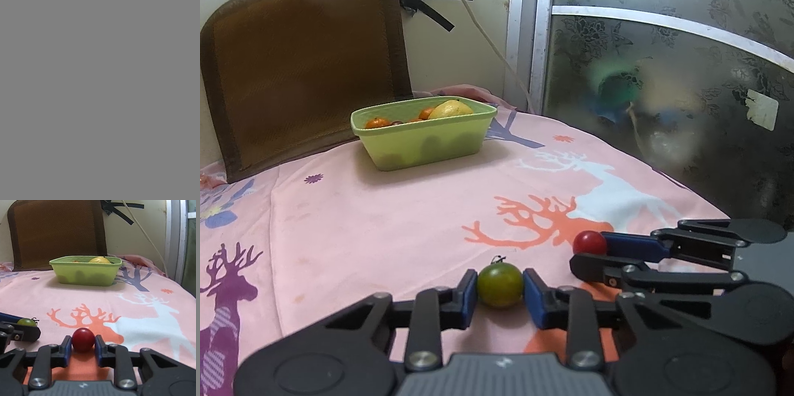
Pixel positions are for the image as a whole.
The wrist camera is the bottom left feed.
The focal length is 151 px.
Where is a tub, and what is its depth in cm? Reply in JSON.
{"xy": [86, 273], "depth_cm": 32.4}
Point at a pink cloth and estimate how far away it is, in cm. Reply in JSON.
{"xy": [45, 299], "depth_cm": 27.2}
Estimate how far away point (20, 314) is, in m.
0.22
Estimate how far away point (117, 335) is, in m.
0.17
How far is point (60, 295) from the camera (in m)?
0.29
